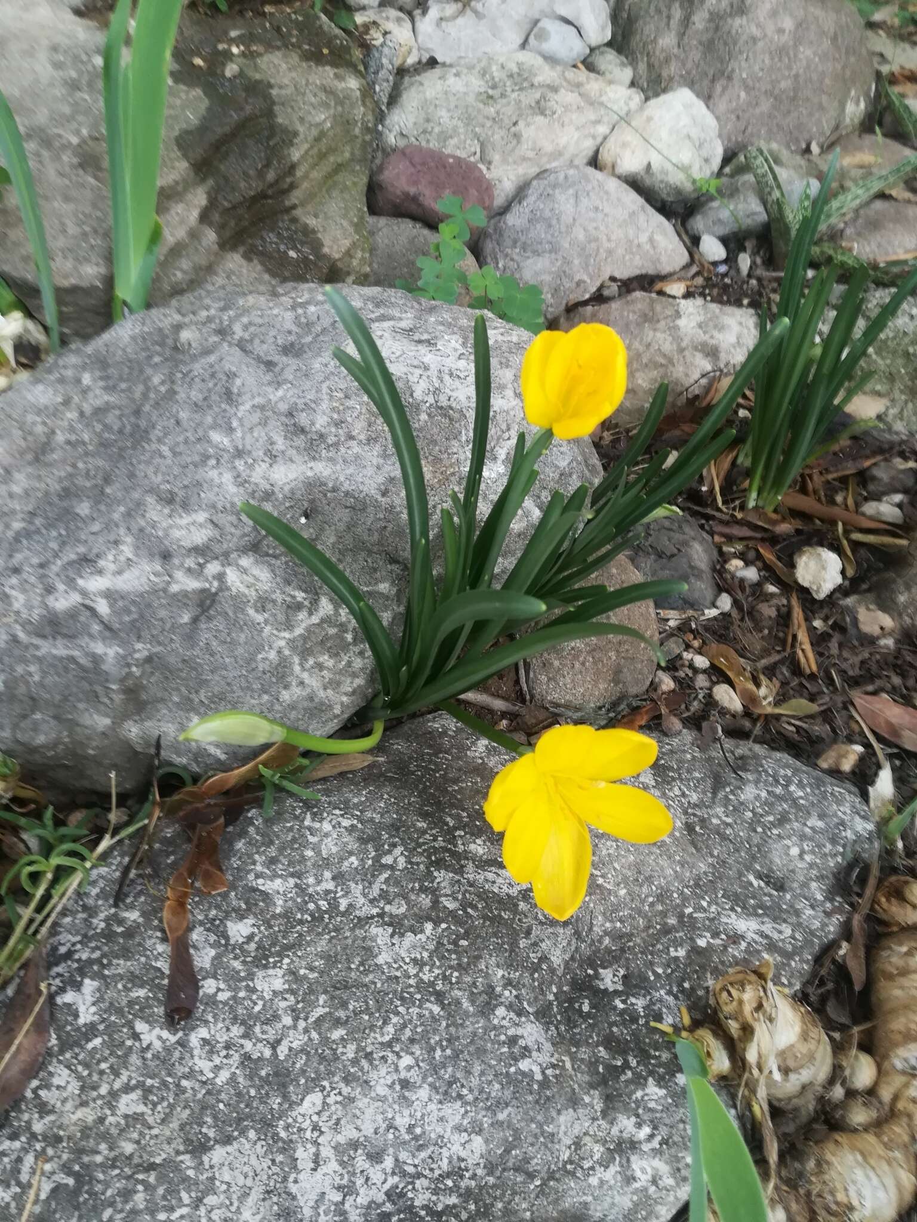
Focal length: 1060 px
Q1. Work out how long the reddish brown stone @ (425, 184) is. [millimetres]
A1. About 56 mm

Q2. Does the lichen-covered rock @ (506, 115) measure wider than 60 mm across?
A2. Yes

Q3. Does the width of the clump of narrow leaves @ (477, 543) exceed 83 mm?
A3. Yes

Q4. What's the as-the-crow-flies distance from the clump of narrow leaves @ (477, 543) to the dried bulb husk @ (774, 1037)? [millimetres]
A4. About 146 mm

Q5. The lichen-covered rock @ (506, 115) or the clump of narrow leaves @ (477, 543), farther from camera?
A5. The lichen-covered rock

